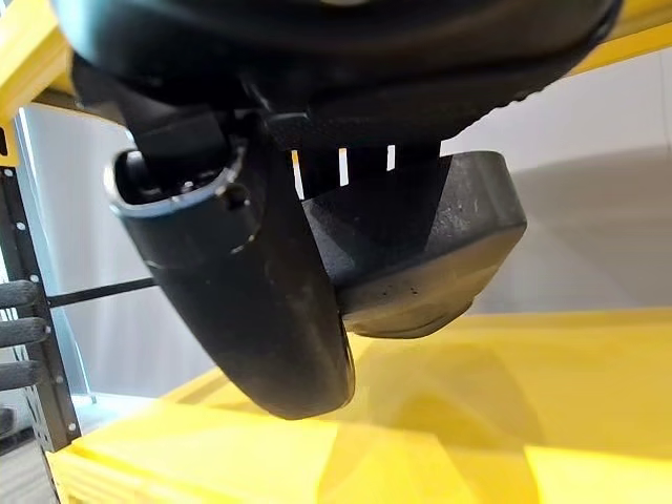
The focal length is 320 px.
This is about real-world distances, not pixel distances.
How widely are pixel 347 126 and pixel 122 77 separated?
37 mm

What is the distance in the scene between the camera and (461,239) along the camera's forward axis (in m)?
0.081

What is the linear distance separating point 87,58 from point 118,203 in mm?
22

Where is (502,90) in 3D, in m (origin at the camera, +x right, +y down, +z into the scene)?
(0.028, -0.029, 0.054)

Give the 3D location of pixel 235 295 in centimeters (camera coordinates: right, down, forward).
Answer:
(-2.0, 0.7, 6.2)

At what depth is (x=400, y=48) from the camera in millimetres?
47

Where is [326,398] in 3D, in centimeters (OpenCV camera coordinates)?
(-0.3, 3.6, 8.4)

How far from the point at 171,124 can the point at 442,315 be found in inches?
3.91

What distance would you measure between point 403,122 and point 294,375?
2.39 inches

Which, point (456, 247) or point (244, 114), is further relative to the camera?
point (456, 247)

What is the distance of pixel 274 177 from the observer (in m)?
0.063

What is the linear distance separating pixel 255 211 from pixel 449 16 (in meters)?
0.041

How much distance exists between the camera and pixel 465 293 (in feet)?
0.331

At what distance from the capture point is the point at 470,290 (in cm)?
10.0

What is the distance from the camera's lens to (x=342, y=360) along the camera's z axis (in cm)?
8.4

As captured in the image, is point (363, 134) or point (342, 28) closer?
point (342, 28)

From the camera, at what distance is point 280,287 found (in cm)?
6.4

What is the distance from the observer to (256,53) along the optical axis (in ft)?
0.155

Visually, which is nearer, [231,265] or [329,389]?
[231,265]

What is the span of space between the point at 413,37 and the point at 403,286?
0.187 feet

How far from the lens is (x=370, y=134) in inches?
2.62
